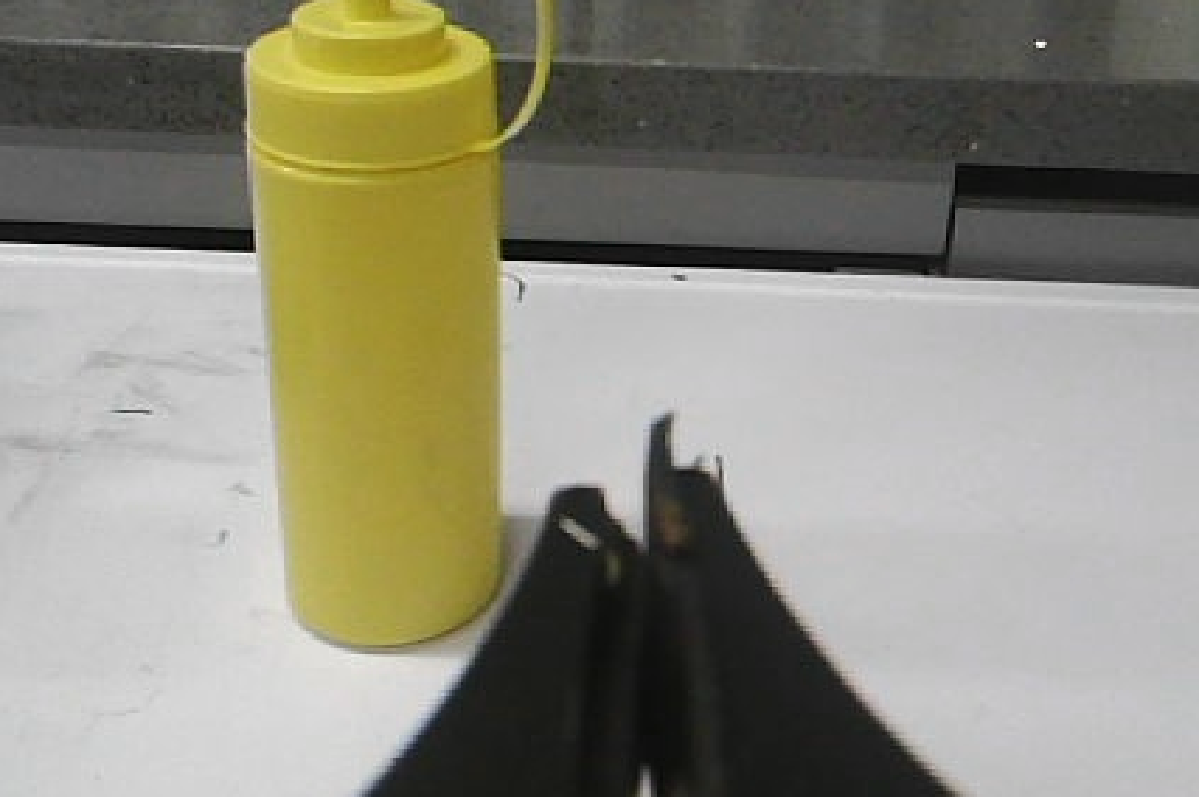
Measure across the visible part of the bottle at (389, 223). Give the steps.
True span ≈ 6.0 cm
Endpoints: (254, 210), (497, 235)
Span in the image = sqrt((497 - 254)^2 + (235 - 210)^2) = 244 px
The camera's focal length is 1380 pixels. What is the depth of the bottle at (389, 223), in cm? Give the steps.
Distance = focal length * true span / span in the image = 1380 * 6.0 / 244 = 33.9 cm
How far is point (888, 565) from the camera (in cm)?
42.1
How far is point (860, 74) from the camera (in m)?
0.561
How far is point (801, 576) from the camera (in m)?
0.415
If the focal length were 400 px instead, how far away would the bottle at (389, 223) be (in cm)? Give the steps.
Distance = focal length * true span / span in the image = 400 * 6.0 / 244 = 9.8 cm
